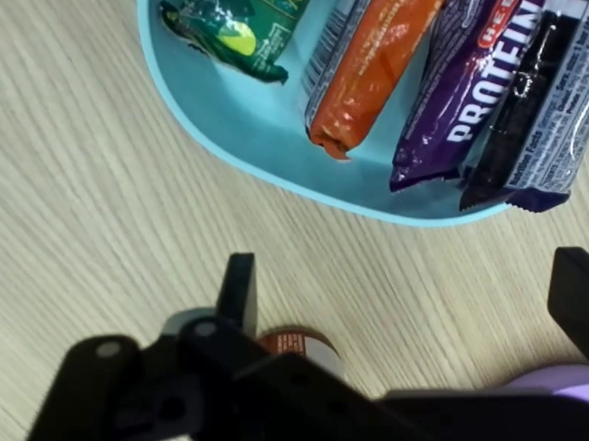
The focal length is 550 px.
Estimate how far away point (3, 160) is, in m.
0.247
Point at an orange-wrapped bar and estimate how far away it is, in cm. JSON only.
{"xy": [389, 51], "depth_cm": 19.0}
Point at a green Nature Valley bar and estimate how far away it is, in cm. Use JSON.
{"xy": [258, 14], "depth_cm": 19.7}
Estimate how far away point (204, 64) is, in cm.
22.9
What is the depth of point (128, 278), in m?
0.278
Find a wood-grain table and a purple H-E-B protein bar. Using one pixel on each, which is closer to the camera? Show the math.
Wood-grain table: at (3, 172), depth ≈ 25.0 cm
Purple H-E-B protein bar: at (482, 74), depth ≈ 20.2 cm
Compare the depths: 20.2 < 25.0
Closer to the camera: purple H-E-B protein bar
